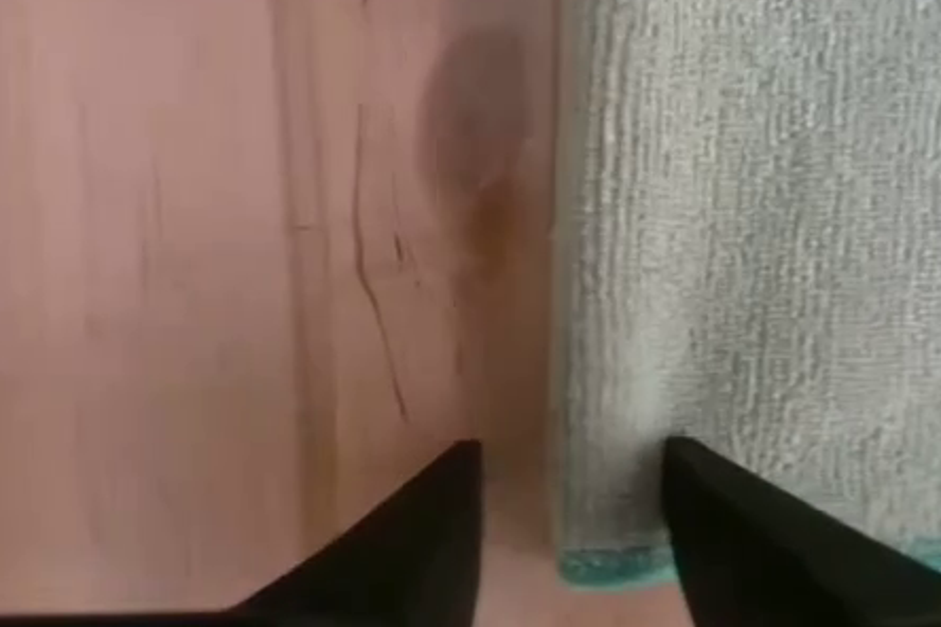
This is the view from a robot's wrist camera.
how much to nudge the hand left or right for the pale sage green microfiber towel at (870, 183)
Measure in m.

0.045 metres to the right

Work out how far the pale sage green microfiber towel is from the camera's viewpoint. Measure in m.

0.107 metres

